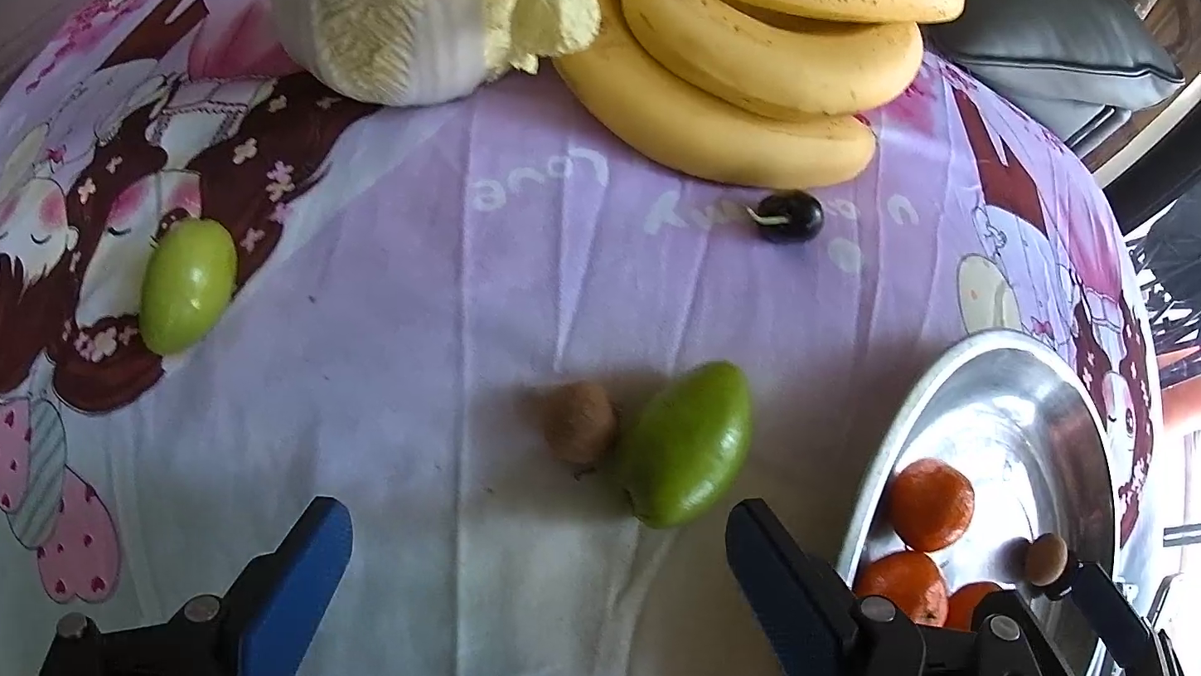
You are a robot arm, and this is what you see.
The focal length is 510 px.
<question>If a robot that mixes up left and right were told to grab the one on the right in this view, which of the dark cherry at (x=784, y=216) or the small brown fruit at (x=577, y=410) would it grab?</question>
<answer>The small brown fruit</answer>
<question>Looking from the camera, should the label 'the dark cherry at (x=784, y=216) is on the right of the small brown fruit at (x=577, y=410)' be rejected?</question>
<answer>No</answer>
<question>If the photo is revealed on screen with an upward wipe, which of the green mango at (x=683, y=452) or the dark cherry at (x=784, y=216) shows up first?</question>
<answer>The green mango</answer>
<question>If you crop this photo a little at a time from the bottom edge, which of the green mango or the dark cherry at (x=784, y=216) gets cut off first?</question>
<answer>The green mango</answer>
